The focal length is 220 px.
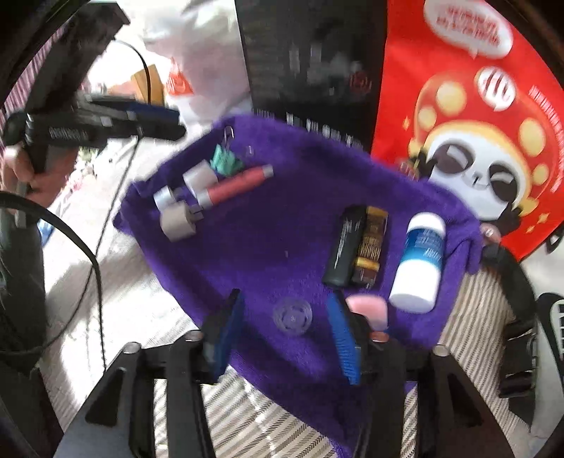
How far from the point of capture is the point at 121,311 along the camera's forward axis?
171 millimetres

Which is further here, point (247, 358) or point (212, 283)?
point (212, 283)

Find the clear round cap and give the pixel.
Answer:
[292,316]

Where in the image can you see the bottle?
(419, 267)

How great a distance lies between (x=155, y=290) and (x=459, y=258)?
274 mm

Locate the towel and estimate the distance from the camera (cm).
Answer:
(275, 229), 19.9 cm

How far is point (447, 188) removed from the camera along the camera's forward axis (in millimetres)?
160

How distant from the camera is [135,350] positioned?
60 millimetres

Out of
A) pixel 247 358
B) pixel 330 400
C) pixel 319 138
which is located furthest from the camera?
pixel 319 138

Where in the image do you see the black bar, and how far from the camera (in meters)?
(345, 245), 0.168 meters

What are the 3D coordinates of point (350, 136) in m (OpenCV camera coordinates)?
(0.078, -0.127, 0.237)

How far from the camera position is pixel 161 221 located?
7.39 inches

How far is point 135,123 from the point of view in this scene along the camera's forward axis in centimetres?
11.0

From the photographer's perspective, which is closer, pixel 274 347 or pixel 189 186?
pixel 274 347

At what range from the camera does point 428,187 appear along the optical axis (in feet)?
0.56

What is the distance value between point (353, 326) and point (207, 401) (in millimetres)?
134

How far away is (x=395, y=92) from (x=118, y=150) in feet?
1.91

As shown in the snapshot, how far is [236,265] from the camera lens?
0.603 feet

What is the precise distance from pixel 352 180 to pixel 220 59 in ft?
0.88

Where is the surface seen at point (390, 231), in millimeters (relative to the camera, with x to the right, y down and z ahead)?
(95, -7, 183)

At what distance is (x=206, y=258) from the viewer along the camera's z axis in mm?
190
